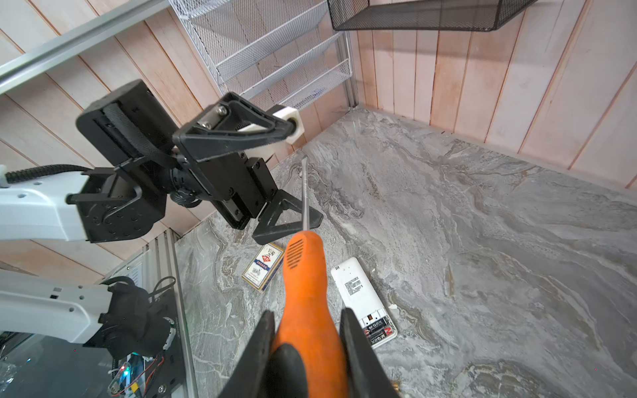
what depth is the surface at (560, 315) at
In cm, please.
28.0 cm

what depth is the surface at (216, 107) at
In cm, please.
18.5 cm

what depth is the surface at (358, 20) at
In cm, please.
47.8 cm

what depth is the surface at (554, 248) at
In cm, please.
32.5 cm

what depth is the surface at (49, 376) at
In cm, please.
48.4 cm

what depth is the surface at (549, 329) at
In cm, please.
27.6 cm

